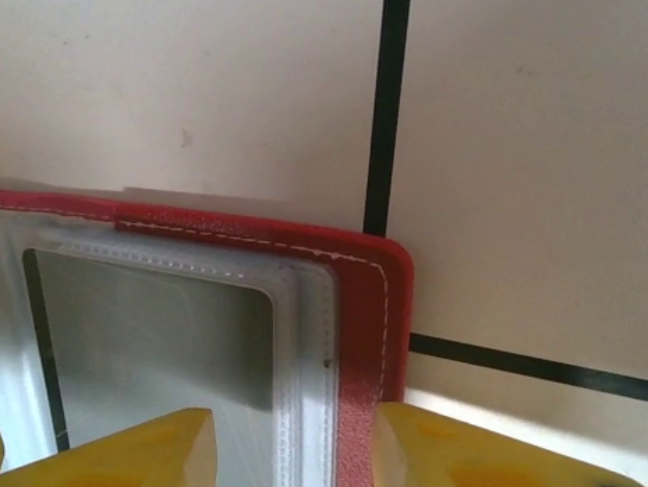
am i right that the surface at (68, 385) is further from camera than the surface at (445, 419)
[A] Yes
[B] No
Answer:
A
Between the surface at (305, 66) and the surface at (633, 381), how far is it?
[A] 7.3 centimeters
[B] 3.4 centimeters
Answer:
A
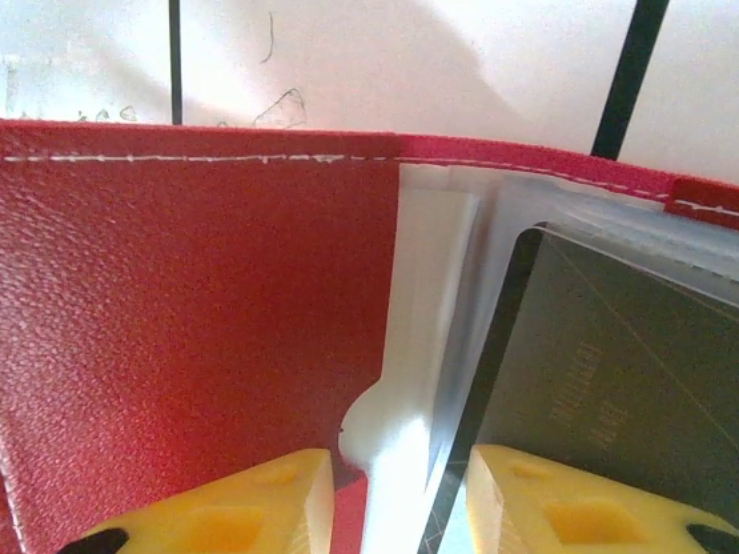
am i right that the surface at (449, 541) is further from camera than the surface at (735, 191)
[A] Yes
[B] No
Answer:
A
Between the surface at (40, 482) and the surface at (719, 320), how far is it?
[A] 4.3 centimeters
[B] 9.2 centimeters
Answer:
B
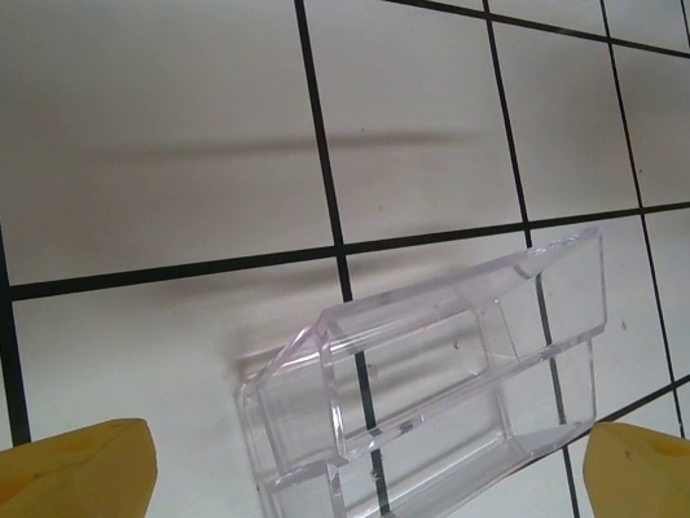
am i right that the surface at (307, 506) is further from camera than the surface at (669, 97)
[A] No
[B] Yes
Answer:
A
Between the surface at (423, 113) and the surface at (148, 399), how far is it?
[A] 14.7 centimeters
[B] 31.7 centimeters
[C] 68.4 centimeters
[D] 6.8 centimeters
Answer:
A
